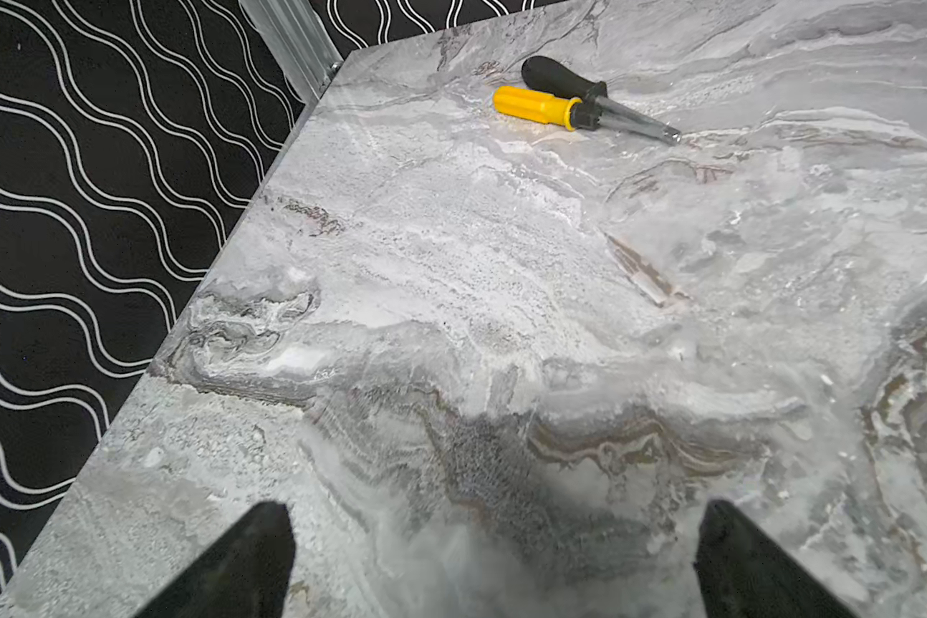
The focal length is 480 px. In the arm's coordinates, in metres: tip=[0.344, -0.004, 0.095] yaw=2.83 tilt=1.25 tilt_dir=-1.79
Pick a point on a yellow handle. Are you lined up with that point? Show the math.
Yellow handle: pixel (521, 103)
Where the gripper would land if lowered straight down: (566, 617)
Error right in the image ~ 0.002 m
Error up in the image ~ 0.268 m
Image right, in the arm's axes = (cos(yaw), sin(yaw)) = (cos(2.83), sin(2.83)) = (-0.952, 0.307)
Image up, in the arm's axes = (-sin(yaw), cos(yaw)) = (-0.307, -0.952)
Move = error right * image right + error up * image up = 0.002 * (-0.952, 0.307) + 0.268 * (-0.307, -0.952) = (-0.084, -0.255) m
Target = tip + move = (0.344, -0.004) + (-0.084, -0.255) = (0.260, -0.259) m
Distance to move = sqrt((-0.084)**2 + (-0.255)**2) = 0.268 m
Lined up (within 0.02 m)? 0.268 >= 0.02, so no
